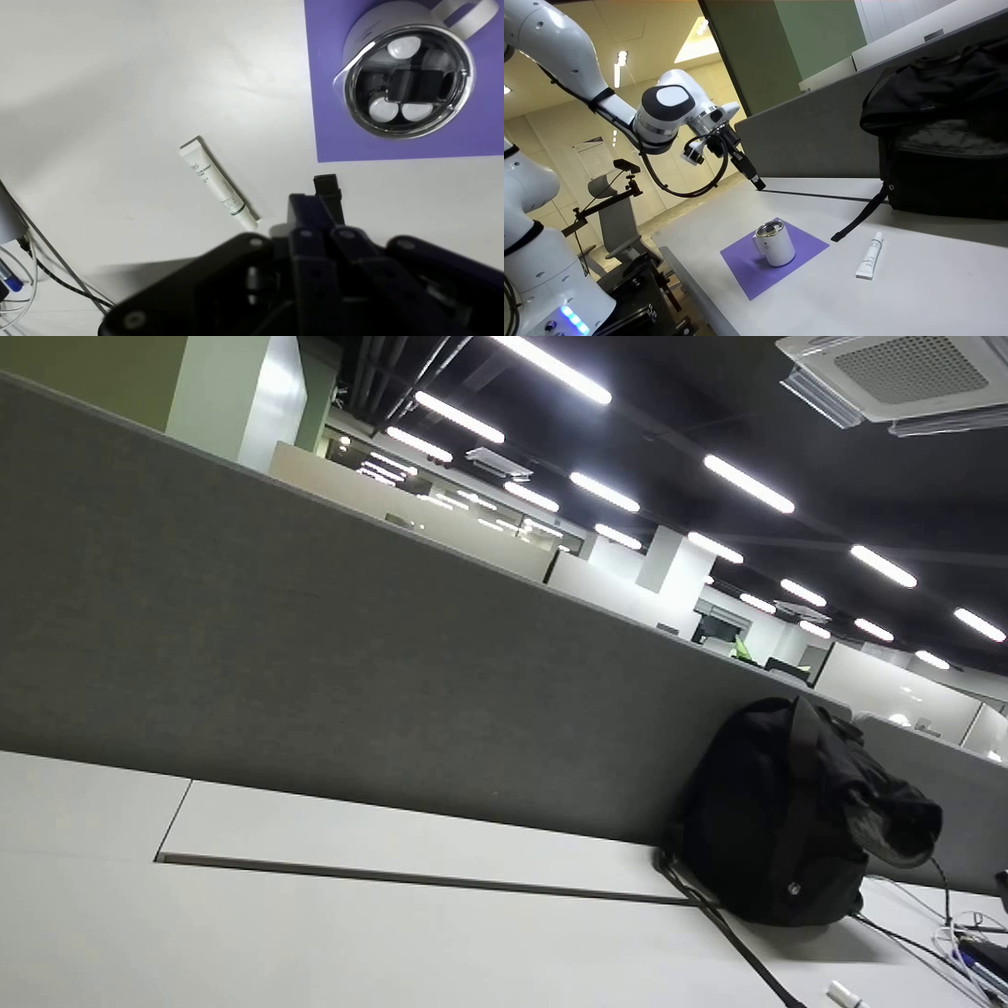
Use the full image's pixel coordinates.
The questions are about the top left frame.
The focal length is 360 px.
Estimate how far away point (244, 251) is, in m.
0.114
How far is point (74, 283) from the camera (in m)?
0.683
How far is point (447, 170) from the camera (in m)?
0.391
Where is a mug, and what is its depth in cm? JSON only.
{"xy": [387, 16], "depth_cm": 26.9}
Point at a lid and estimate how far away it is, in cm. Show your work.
Position in the image: (408, 118)
Endpoints: (373, 45), (448, 121)
Size in pixels = √((448 − 373)² + (121 − 45)²) = 107 px
Real size ≈ 8.0 cm
Distance = focal length × real size / size in pixels = 360 × 8.0 / 107 = 26.9 cm
